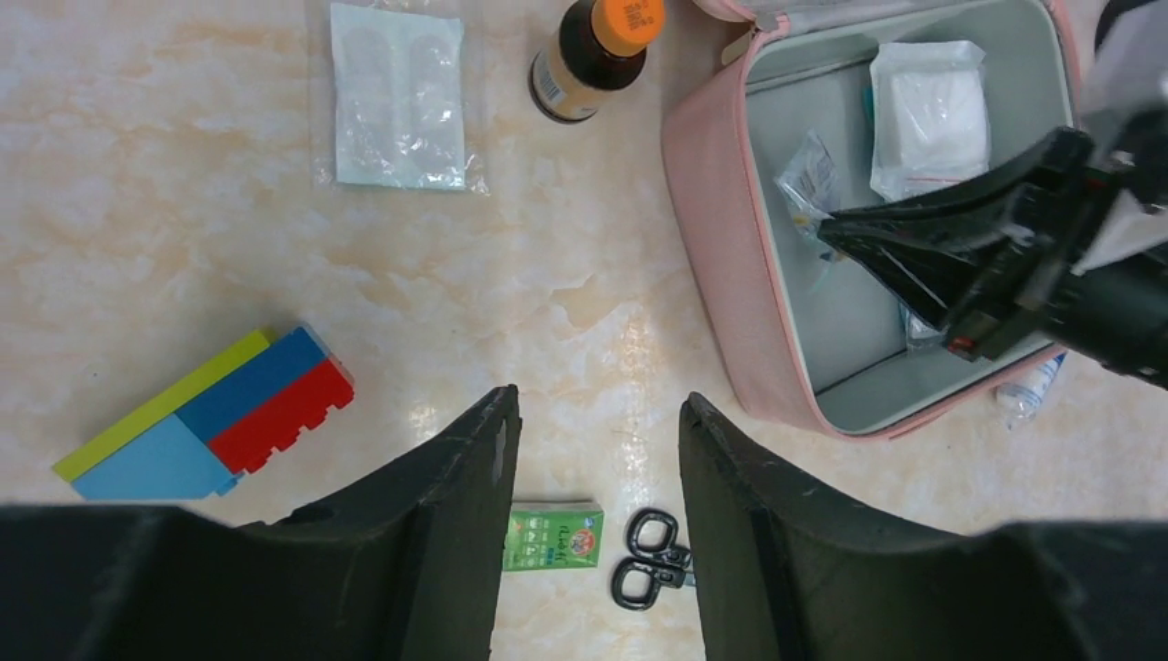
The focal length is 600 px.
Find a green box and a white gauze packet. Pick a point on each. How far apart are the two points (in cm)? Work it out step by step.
Green box: at (553, 529), depth ≈ 33.5 cm
White gauze packet: at (395, 48), depth ≈ 30.6 cm
Offset in the image plane ≈ 27.0 cm
Depth offset = 33.5 - 30.6 = 2.9 cm
Total distance = sqrt(offset in the image plane^2 + depth offset^2) = sqrt(27.0^2 + 2.9^2) = 27.2 cm
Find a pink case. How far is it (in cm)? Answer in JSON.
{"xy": [707, 148], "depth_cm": 31.6}
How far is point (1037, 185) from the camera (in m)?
0.22
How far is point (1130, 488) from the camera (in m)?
0.54
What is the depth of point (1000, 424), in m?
0.48
